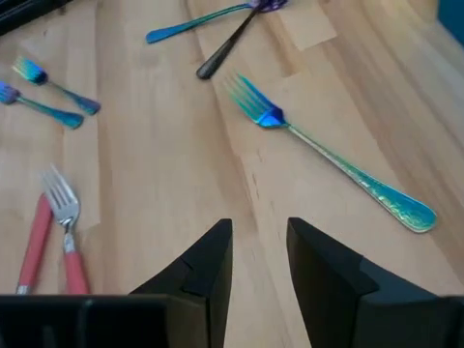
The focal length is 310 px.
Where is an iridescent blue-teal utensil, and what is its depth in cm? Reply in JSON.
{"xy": [411, 212], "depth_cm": 21.5}
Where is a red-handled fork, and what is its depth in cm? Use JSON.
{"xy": [60, 196], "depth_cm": 31.1}
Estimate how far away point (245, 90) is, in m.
0.302
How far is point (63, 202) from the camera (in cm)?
30.6
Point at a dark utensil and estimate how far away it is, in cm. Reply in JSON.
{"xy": [209, 68], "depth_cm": 33.4}
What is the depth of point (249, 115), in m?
0.289
